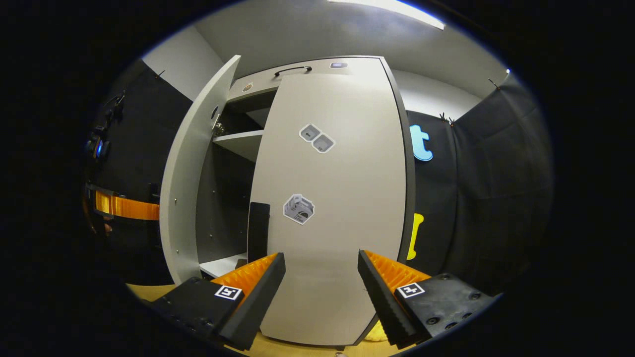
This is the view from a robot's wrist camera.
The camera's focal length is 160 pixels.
the shoe cabinet located at (308, 67) to the spot at pixel (407, 133) dist (centimetres)	34.7
the spot at pixel (276, 144) to the spot at pixel (361, 219) dist (centimetres)	19.0
the spot at pixel (384, 147) to the spot at pixel (321, 240) dist (centimetres)	19.2
the spot at pixel (398, 218) to the spot at pixel (246, 285) dist (centimetres)	22.0
